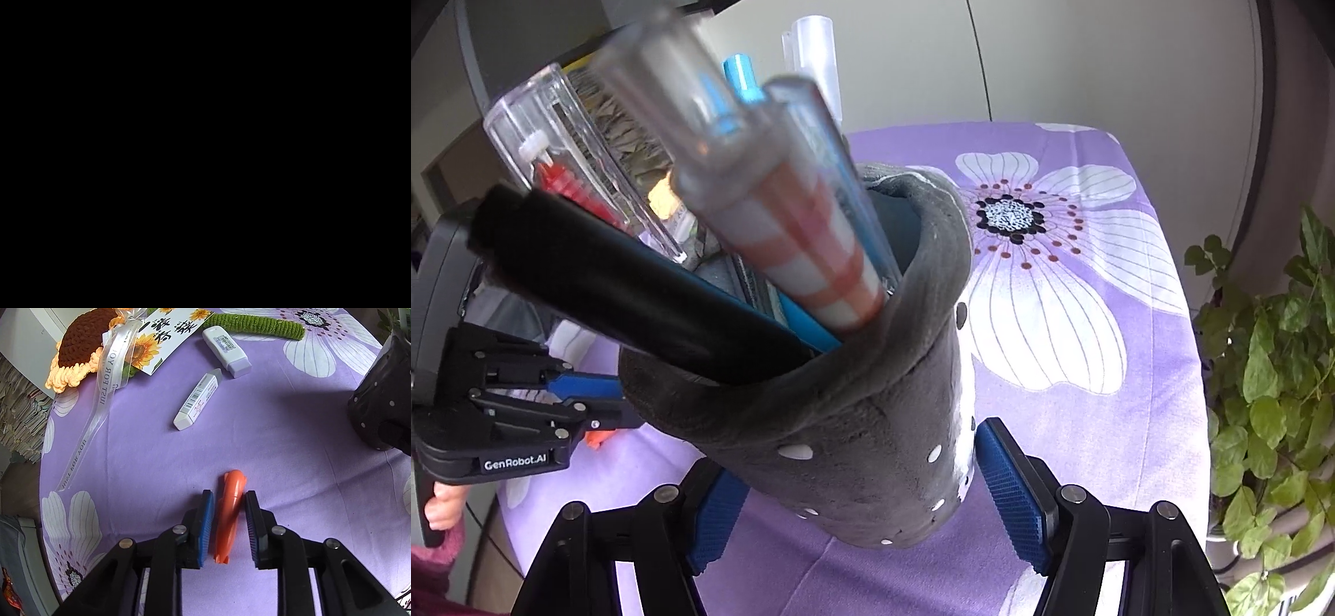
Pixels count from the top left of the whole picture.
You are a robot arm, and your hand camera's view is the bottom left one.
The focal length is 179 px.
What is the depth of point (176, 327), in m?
0.16
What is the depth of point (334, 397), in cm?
14.5
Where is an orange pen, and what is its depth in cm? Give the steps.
Location: (230, 511)
Opposite edges: (218, 515), (238, 518)
Span in the image = sqrt((238 - 218)^2 + (518 - 515)^2) = 20 px
True span: about 1.3 cm
Depth = focal length * true span / span in the image = 179 * 1.3 / 20 = 11.6 cm
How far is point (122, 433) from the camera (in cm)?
15.4
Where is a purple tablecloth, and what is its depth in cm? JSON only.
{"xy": [289, 441], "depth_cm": 13.6}
